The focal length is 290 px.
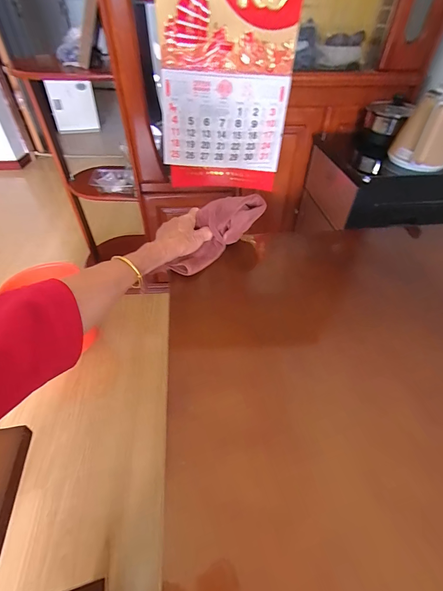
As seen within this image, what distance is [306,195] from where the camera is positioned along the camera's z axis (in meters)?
1.135

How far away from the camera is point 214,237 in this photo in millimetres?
525

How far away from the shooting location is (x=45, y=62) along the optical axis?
1103 mm

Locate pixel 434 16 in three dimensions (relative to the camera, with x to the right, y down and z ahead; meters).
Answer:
(0.615, -0.806, 0.857)

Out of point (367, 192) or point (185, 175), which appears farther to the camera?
point (185, 175)

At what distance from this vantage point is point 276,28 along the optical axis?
831 millimetres

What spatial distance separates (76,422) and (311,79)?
52.42 inches

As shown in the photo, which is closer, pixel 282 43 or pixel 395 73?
pixel 282 43

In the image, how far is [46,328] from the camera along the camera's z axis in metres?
0.278

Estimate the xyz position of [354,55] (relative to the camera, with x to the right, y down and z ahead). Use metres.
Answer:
(0.409, -0.738, 0.909)

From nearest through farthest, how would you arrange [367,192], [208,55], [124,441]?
[367,192] → [208,55] → [124,441]

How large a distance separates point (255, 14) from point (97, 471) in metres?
1.392

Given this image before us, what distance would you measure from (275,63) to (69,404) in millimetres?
1265

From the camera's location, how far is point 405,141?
0.777 metres

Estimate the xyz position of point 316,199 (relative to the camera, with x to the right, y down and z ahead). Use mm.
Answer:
(365, -367, 1130)

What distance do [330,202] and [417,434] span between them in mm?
962

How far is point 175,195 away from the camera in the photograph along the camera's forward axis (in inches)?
45.17

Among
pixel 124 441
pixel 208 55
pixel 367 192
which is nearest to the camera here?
pixel 367 192

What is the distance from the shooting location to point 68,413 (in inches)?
39.80

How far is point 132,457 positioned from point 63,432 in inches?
9.67

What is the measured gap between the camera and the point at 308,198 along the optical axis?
3.729 ft

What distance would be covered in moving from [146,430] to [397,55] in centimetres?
145.5

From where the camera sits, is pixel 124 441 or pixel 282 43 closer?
pixel 282 43
